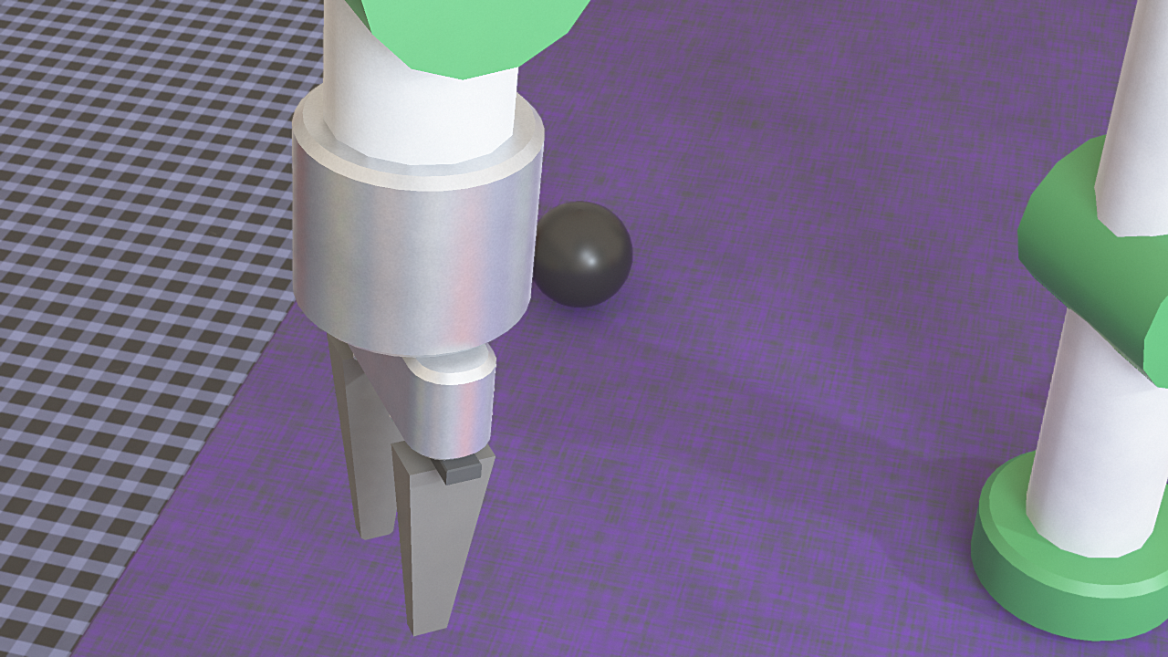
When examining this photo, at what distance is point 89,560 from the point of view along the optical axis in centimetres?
189.3

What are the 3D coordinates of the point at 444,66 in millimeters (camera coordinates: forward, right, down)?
(500, -37, -70)

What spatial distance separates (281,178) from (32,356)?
43.3 centimetres

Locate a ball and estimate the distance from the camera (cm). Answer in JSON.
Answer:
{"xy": [581, 254], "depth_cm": 97.4}

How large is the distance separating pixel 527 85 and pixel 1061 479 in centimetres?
50.1

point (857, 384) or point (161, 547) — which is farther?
point (857, 384)

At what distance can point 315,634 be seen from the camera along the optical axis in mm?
829

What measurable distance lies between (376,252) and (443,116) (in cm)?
4.5

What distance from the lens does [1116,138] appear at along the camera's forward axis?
0.713 metres

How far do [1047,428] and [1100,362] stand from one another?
0.184 ft

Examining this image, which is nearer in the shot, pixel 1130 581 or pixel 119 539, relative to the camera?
pixel 1130 581

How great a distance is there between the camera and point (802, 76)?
1.202m

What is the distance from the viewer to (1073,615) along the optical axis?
819mm

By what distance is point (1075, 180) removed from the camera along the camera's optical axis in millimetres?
748

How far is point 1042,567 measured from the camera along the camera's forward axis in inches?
32.19

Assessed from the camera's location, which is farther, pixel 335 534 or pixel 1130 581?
pixel 335 534

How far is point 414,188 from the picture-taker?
526 mm

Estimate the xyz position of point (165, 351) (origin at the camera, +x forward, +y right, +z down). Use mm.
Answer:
(2151, -477, 27)
